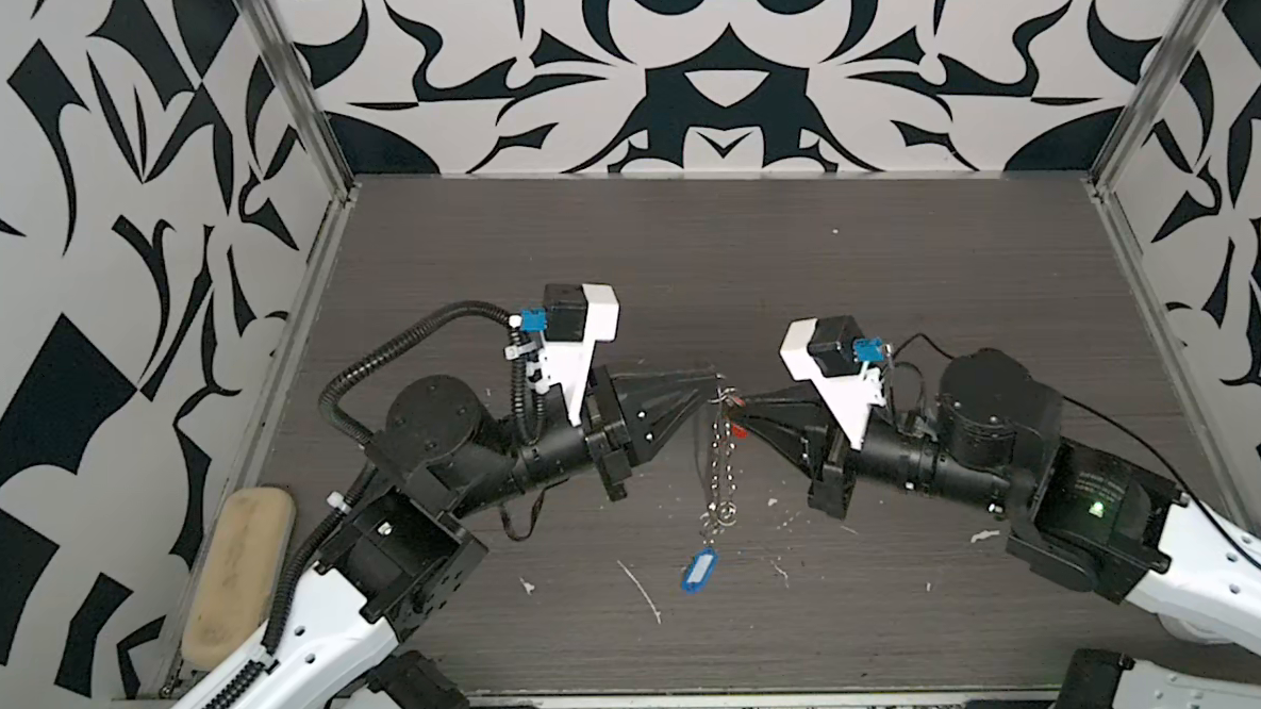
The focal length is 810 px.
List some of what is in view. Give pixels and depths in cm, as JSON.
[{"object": "black corrugated cable hose", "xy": [370, 360], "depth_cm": 42.8}]
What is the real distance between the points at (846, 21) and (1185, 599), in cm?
80.7
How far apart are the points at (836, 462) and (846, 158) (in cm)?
80.1
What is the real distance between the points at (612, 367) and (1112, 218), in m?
0.986
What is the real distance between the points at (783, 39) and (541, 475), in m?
0.743
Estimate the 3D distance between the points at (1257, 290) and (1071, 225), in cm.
29.6
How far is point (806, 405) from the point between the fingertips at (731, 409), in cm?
6.9
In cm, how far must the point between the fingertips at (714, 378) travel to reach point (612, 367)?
7.6
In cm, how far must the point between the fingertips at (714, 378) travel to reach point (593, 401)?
9.6
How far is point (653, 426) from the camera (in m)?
0.594
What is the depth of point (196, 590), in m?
0.813
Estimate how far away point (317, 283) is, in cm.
116.7
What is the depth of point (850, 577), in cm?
85.9
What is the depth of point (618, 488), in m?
0.548
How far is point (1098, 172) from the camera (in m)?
1.254
